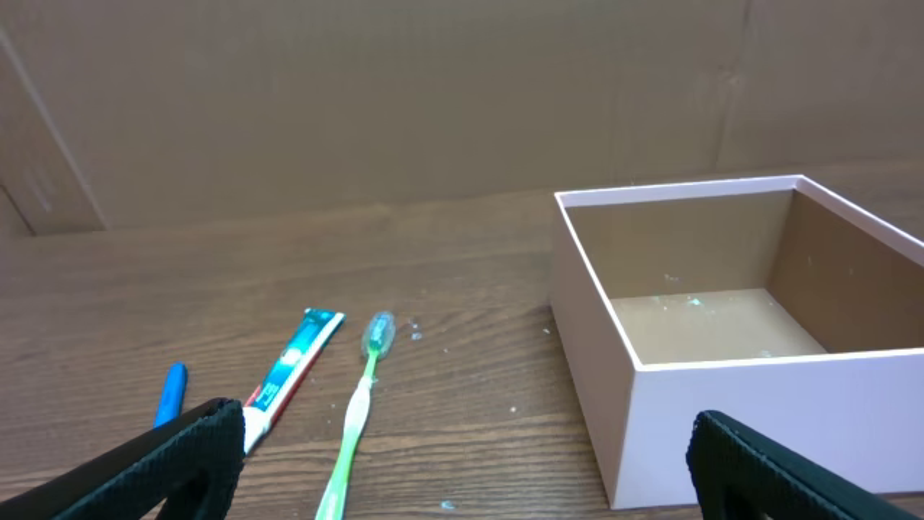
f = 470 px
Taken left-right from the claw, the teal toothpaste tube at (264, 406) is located 0.127 m left.
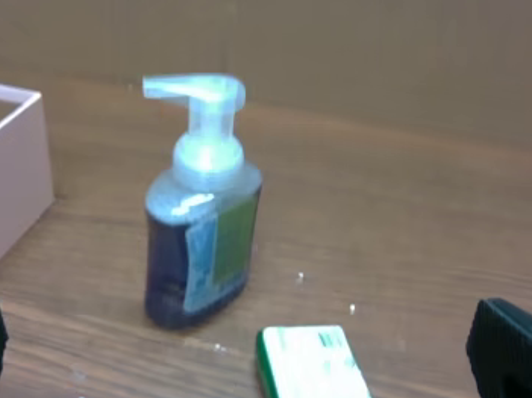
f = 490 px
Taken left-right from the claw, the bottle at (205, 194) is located 0.015 m left.
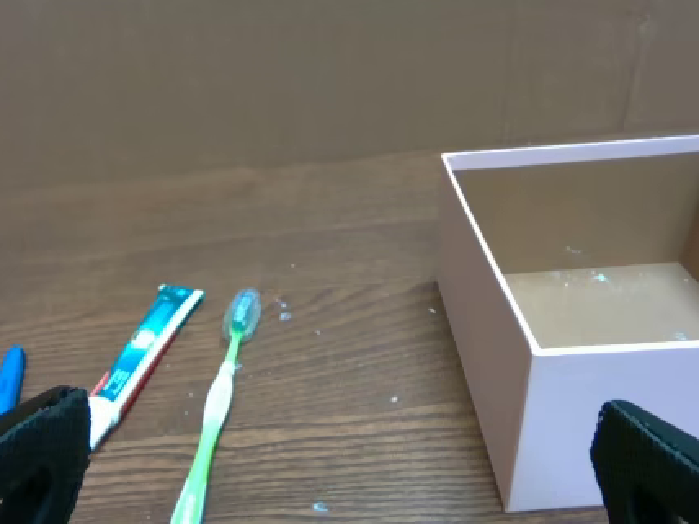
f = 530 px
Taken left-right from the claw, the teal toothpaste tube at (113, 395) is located 0.127 m left.
